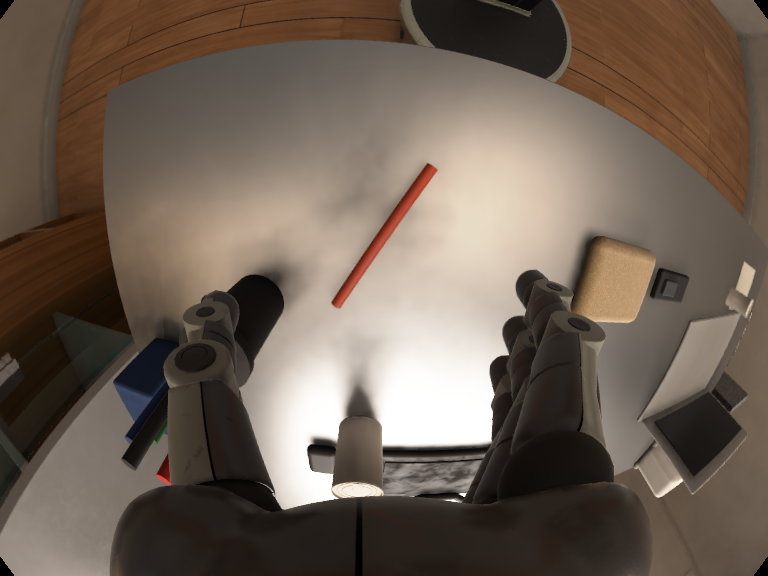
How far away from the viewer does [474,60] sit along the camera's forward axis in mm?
237

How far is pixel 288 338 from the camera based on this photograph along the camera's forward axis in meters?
0.375

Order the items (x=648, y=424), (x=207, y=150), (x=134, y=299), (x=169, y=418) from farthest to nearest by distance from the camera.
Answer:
(x=648, y=424), (x=134, y=299), (x=207, y=150), (x=169, y=418)

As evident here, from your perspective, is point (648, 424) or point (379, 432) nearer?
point (379, 432)

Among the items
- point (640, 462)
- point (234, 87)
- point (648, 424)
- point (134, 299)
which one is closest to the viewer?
point (234, 87)

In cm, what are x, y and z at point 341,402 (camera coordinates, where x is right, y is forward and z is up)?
(-6.8, 42.5, -18.4)

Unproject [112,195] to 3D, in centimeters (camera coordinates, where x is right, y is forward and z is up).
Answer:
(-42.4, 27.7, 14.4)

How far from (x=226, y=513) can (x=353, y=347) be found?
1.167 ft

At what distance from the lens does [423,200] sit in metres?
0.305

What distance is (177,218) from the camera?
0.302m

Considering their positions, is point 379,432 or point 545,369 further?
point 379,432

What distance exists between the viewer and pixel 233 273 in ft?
1.100

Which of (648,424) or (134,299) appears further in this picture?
(648,424)

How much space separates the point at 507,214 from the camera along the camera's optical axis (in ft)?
1.021

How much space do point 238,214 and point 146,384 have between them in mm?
272

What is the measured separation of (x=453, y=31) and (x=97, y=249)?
5.672 feet

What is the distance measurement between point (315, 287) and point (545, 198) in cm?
31.2

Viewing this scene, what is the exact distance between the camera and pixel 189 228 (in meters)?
0.308

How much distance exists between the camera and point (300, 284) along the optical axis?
34.3 centimetres

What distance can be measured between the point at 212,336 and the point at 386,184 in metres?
0.247

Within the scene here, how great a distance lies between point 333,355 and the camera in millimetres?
387

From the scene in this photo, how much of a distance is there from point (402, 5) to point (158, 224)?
869 mm

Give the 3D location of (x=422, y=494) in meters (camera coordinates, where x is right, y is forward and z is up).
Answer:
(0.088, 0.524, -0.474)
